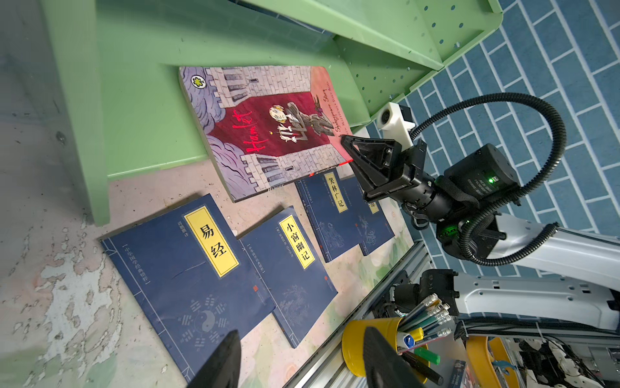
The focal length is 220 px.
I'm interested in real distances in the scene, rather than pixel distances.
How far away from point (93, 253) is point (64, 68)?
225mm

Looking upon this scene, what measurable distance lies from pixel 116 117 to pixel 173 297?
0.186 m

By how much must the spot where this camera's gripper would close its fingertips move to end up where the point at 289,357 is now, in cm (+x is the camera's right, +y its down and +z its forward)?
(-1.8, 16.2, 24.9)

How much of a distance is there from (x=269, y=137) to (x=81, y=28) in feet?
0.564

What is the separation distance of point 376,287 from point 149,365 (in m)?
0.468

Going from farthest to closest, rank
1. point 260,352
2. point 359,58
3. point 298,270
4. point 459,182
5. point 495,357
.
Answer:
point 495,357, point 359,58, point 298,270, point 260,352, point 459,182

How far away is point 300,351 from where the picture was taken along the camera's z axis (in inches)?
14.08

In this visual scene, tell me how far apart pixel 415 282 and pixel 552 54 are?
0.597 meters

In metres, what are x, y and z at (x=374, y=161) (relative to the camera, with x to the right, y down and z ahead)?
(0.102, -0.066, 0.304)

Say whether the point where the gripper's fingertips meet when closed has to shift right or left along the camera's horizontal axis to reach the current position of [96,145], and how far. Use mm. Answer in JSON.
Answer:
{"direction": "left", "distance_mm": 115}

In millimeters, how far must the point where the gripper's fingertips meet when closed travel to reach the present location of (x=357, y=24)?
185

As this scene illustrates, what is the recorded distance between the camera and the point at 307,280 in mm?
390

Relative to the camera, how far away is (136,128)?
0.182 metres

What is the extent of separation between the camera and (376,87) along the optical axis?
0.471 meters

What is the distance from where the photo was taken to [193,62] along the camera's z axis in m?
0.232

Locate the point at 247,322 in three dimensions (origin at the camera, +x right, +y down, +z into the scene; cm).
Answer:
(-7.4, 14.0, 29.7)

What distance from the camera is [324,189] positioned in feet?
1.617

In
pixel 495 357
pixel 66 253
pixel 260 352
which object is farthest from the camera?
pixel 495 357

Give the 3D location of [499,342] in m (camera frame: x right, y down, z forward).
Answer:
(0.686, 0.419, 0.749)

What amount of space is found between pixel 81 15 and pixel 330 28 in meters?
0.123

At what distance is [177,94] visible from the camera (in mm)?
212

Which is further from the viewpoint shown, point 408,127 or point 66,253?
point 408,127

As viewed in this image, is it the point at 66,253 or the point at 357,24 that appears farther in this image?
the point at 66,253

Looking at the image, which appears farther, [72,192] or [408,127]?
[408,127]

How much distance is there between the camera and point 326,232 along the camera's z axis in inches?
18.14

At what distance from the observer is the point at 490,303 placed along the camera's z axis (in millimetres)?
360

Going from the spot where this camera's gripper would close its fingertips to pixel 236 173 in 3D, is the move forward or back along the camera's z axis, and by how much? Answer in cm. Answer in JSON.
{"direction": "forward", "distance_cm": 11.8}
